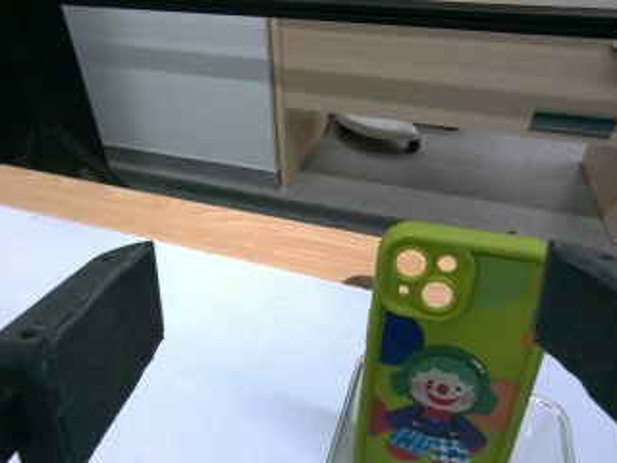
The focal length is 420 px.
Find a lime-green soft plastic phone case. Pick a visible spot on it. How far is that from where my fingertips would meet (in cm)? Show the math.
Where the fingertips would meet: at (344, 255), depth ~ 11.2 cm
Lime-green soft plastic phone case: at (452, 357), depth ~ 19.1 cm
Ahead = object depth - fingertip depth = 19.1 - 11.2 = 7.9 cm
Right of the fingertips ~ 5.5 cm
Down from the fingertips ~ 5.1 cm
Total distance = sqrt(ahead**2 + right**2 + down**2) = sqrt(7.9**2 + 5.5**2 + 5.1**2) = 10.9 cm
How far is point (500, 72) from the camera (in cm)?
117.4
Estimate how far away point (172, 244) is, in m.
0.44
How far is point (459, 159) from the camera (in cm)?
183.8
